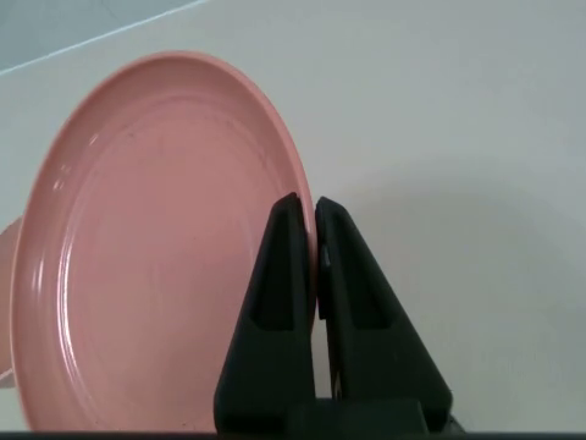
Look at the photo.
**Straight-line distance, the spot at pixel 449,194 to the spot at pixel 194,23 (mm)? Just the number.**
453

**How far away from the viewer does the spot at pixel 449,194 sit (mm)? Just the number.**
258

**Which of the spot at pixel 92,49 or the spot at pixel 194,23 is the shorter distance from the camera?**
spot at pixel 194,23

